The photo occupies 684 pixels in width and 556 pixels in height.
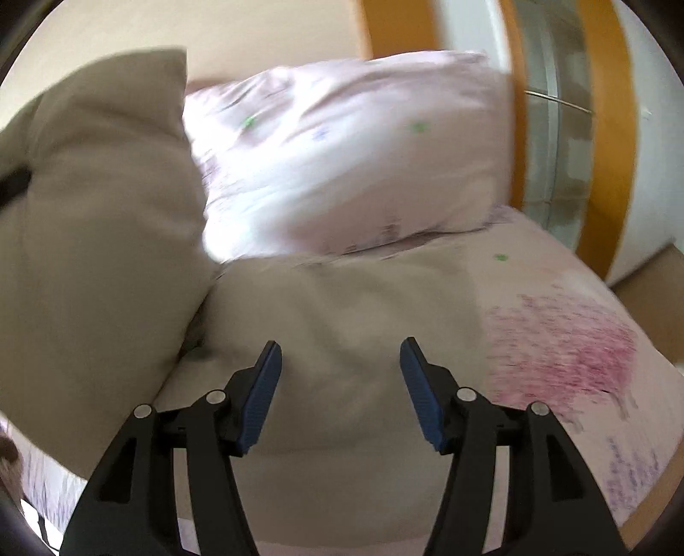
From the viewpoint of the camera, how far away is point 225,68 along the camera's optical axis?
1.132 feet

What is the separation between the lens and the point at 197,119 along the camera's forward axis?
0.306 metres

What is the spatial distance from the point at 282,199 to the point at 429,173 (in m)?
0.209

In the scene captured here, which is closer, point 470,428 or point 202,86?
point 470,428

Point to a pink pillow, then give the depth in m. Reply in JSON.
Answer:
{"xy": [350, 154], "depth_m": 0.316}

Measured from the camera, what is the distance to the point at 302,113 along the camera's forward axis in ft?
1.003

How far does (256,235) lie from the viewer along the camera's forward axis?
375 mm

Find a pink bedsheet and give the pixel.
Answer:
(568, 342)

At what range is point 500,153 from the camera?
379 mm

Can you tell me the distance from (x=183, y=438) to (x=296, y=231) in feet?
1.087

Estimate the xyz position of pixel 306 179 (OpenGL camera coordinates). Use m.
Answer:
(-0.046, 0.133, -0.338)

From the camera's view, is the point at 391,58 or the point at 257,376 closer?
the point at 257,376

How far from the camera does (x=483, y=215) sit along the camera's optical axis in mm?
395

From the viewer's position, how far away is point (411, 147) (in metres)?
0.310

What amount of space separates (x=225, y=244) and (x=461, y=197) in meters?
0.381

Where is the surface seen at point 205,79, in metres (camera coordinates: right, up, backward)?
(-0.261, 0.382, -0.349)

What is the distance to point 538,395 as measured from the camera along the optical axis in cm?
17.7

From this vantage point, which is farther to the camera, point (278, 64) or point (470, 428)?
point (278, 64)

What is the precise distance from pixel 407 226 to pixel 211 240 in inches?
12.49
